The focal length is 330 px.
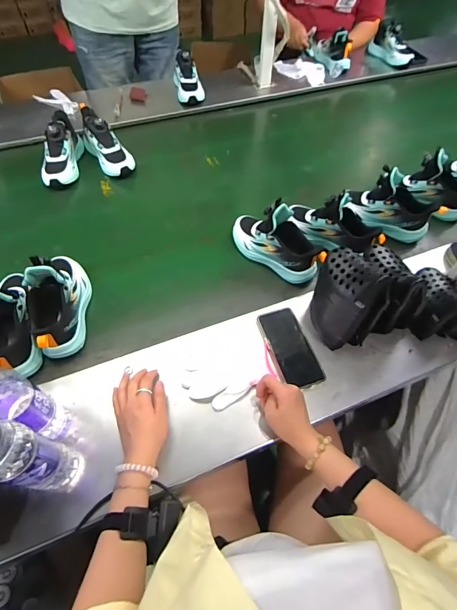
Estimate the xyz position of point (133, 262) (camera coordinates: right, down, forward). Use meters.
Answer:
(-0.211, -0.095, 0.741)

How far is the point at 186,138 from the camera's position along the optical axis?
1.115 metres

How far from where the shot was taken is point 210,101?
1.238 meters

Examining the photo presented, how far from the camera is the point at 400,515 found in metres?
0.433

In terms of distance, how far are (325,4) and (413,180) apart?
1217mm

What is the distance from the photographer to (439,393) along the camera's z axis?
2.782 ft

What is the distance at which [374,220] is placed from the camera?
2.723 feet

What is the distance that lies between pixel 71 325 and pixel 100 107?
3.834 ft

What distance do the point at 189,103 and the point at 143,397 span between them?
100.3 cm

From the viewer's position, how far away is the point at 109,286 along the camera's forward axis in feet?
2.325

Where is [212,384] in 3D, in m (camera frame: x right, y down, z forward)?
(-0.029, 0.142, 0.592)

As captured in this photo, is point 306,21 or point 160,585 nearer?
point 160,585

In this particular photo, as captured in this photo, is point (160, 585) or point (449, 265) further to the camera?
point (449, 265)

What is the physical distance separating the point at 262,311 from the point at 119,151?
606 mm

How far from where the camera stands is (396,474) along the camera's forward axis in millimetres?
885

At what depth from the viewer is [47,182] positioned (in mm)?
863

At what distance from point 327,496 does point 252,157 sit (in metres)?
0.913

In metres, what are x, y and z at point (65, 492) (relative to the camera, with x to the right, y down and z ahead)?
(-0.241, 0.277, 0.493)

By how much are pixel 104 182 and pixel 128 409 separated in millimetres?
661

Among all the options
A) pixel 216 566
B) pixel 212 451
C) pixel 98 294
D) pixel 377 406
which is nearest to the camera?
pixel 216 566

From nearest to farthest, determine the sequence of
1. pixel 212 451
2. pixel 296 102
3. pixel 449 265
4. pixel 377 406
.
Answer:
pixel 212 451
pixel 449 265
pixel 377 406
pixel 296 102

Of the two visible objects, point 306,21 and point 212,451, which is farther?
point 306,21

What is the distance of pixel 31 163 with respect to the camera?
111.3cm
